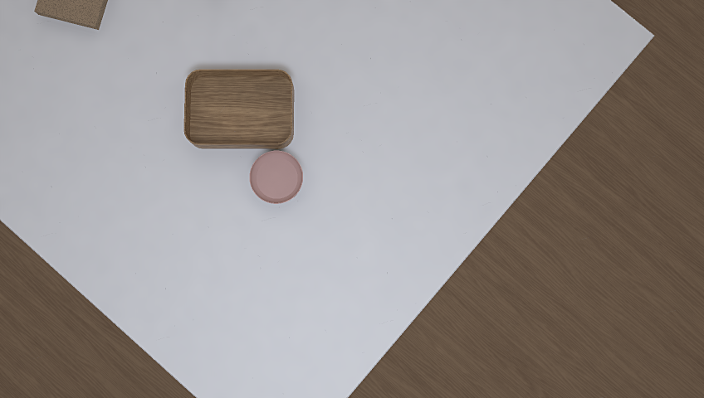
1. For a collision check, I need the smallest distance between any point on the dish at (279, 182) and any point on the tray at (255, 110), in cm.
0.6
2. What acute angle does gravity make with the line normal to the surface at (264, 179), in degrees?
0
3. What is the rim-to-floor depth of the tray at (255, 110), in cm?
3.3
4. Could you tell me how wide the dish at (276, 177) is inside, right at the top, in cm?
8.2
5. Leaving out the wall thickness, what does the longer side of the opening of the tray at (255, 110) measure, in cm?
16.4
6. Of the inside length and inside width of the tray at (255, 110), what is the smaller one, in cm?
11.6
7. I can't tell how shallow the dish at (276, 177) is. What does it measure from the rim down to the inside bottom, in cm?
1.3
